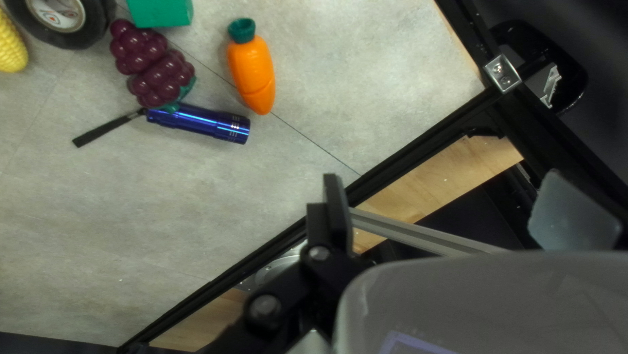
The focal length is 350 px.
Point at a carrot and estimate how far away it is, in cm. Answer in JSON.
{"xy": [253, 72], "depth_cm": 27.1}
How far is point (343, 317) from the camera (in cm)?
7.4
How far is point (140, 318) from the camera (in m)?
0.610
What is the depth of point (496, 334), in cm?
6.5
